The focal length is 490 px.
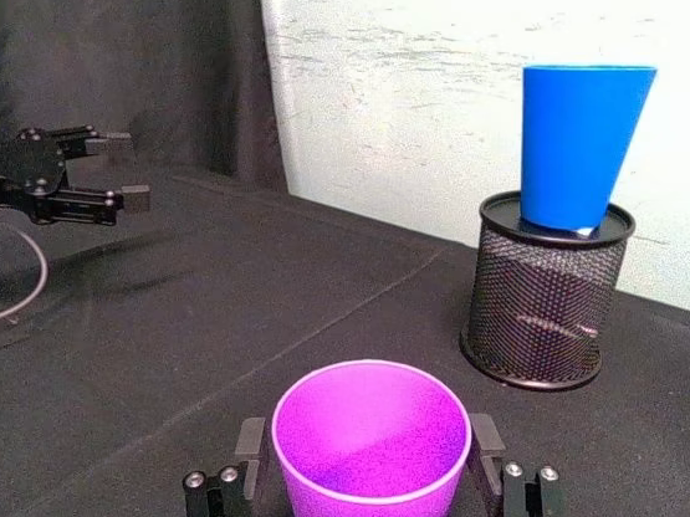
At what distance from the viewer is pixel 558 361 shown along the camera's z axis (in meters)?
0.284

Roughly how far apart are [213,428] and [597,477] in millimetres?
195

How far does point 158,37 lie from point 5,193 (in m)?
0.569

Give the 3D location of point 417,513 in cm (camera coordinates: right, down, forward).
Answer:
(1.9, 6.6, 12.5)

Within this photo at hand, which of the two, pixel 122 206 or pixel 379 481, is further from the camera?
pixel 122 206

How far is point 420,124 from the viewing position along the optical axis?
806 mm

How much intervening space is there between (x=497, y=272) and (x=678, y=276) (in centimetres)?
46.4

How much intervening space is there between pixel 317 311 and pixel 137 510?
191 mm

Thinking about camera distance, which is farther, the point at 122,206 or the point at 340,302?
the point at 340,302

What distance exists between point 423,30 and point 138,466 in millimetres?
716

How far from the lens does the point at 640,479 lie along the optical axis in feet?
0.758

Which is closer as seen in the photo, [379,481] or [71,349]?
[379,481]

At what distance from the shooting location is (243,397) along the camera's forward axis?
28.5cm

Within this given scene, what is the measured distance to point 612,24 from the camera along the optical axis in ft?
1.899

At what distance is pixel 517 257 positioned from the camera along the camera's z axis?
10.56 inches

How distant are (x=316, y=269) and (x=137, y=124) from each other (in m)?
0.535

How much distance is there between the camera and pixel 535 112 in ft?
0.838

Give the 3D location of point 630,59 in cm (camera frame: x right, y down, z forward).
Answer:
(32.9, -23.0, 57.5)

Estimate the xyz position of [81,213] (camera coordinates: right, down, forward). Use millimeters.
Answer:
(-179, -31, 327)

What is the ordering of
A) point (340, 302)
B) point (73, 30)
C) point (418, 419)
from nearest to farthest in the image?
point (418, 419)
point (340, 302)
point (73, 30)

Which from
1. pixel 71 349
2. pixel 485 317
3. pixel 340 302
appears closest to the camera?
pixel 485 317

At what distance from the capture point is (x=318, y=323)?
36.1 cm

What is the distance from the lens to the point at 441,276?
42.8cm
